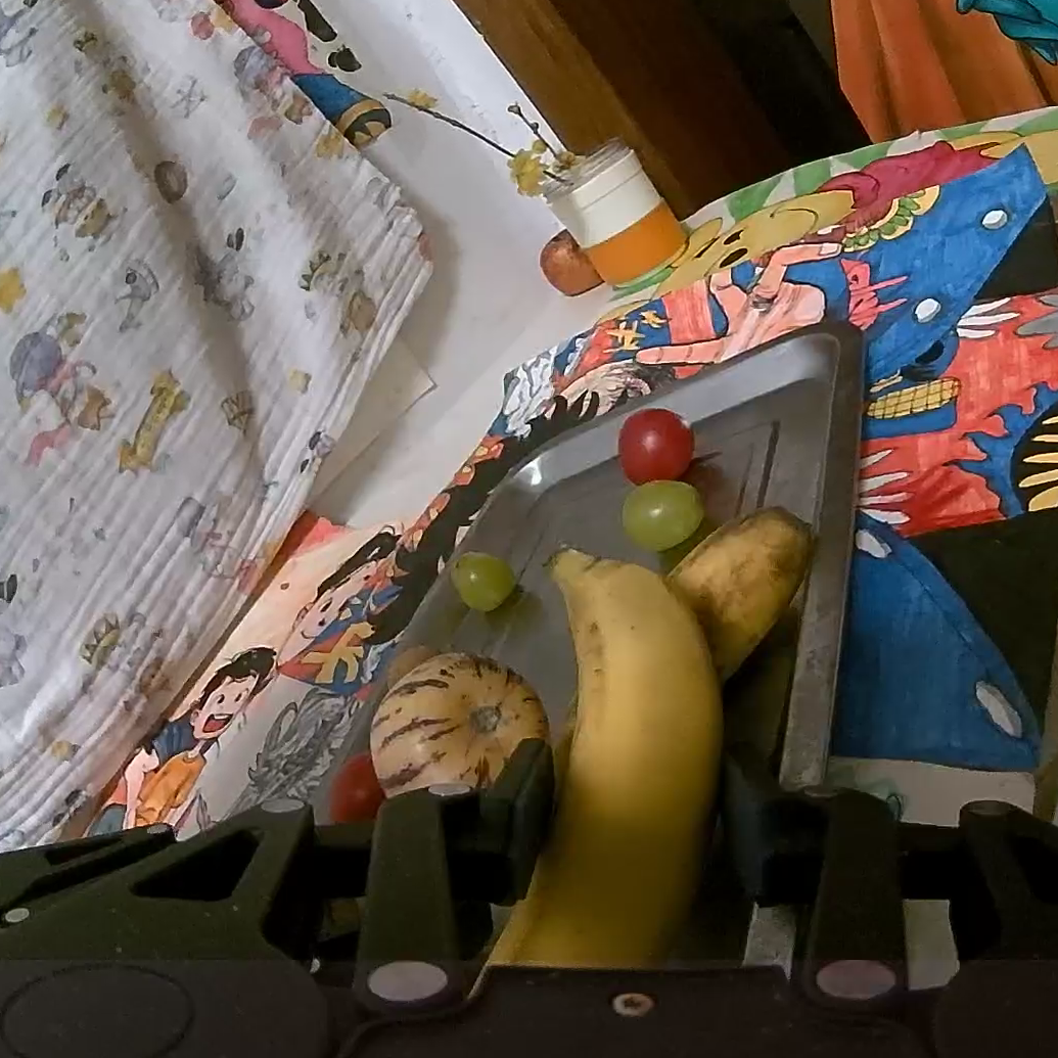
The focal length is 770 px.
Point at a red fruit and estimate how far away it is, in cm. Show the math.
Pixel: (655, 442)
Edge pixels: (619, 450), (693, 439)
Size in pixels = sqrt((693 - 619)^2 + (450 - 439)^2) = 75 px
Real size ≈ 2.9 cm
Distance = focal length * real size / size in pixels = 770 * 2.9 / 75 = 29.8 cm
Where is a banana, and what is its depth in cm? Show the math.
Pixel: (740, 576)
Edge pixels: (700, 543), (780, 616)
Size in pixels = sqrt((780 - 700)^2 + (616 - 543)^2) = 108 px
Real size ≈ 2.8 cm
Distance = focal length * real size / size in pixels = 770 * 2.8 / 108 = 20.0 cm
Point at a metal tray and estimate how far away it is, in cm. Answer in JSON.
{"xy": [775, 418], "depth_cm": 28.7}
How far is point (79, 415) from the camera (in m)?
0.385
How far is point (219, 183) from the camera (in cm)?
45.3
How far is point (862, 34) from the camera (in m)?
0.581
